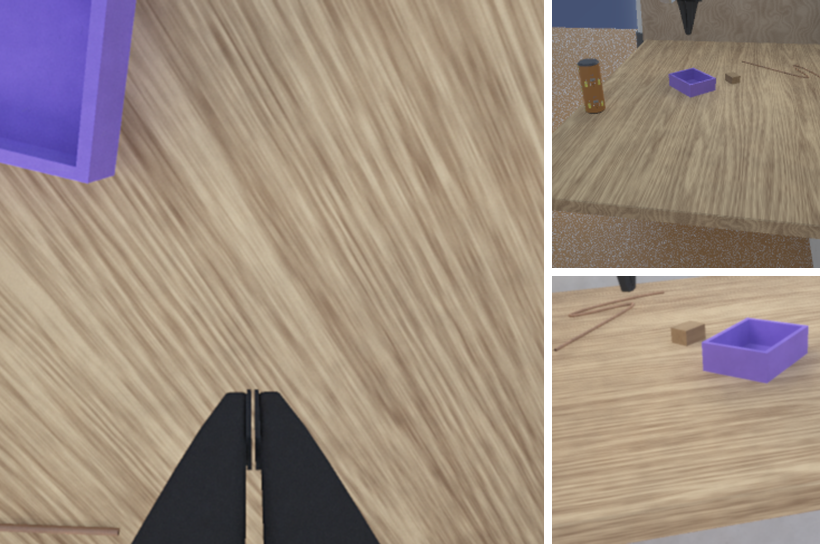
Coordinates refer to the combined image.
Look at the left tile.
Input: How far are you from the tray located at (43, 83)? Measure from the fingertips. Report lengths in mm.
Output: 178 millimeters.
